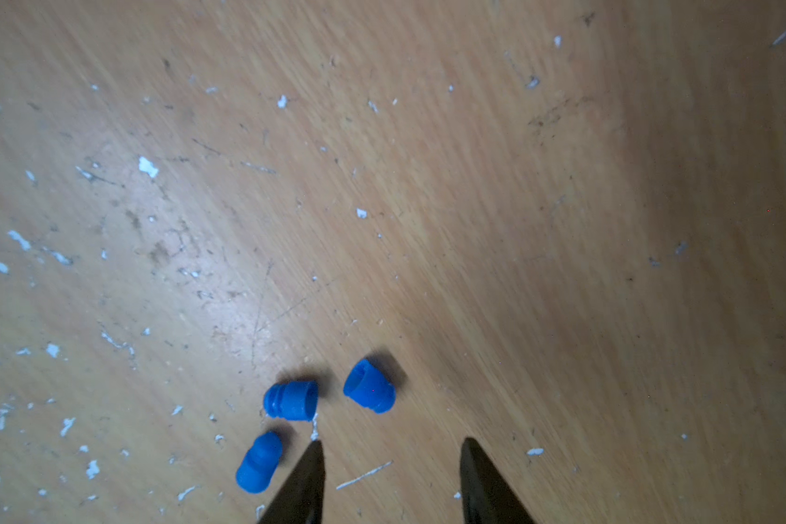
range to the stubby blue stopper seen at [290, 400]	13.1 centimetres.
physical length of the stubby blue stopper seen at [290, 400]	2.2 centimetres.
